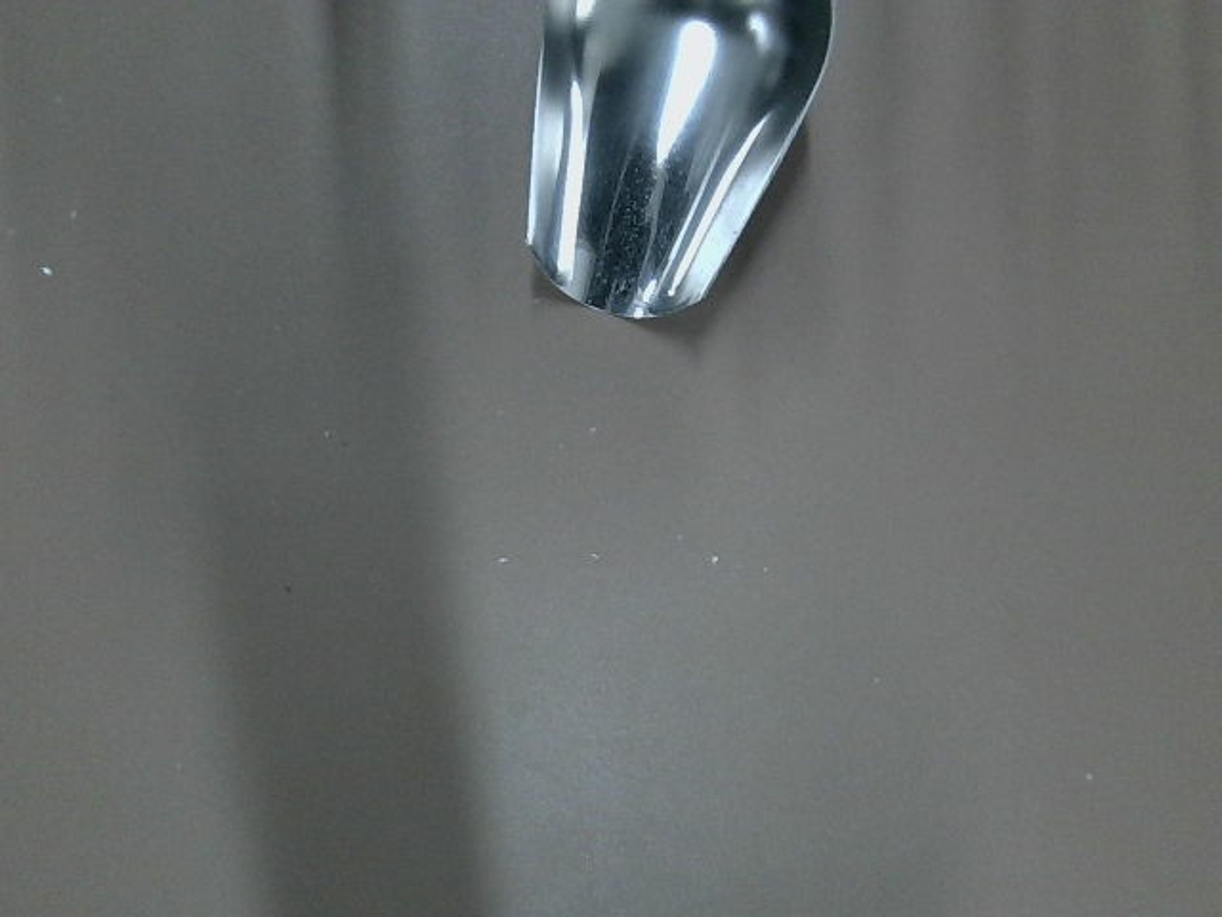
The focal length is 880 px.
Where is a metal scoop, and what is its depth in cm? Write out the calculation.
Position in the image: (673, 104)
Opposite edges: (533, 144), (779, 162)
Size in pixels = sqrt((779 - 533)^2 + (162 - 144)^2) = 247 px
True size: about 8.7 cm
Distance from the camera = focal length * true size / size in pixels = 880 * 8.7 / 247 = 31.0 cm
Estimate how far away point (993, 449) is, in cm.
34.8
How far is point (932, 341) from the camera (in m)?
0.344
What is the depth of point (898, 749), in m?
0.355
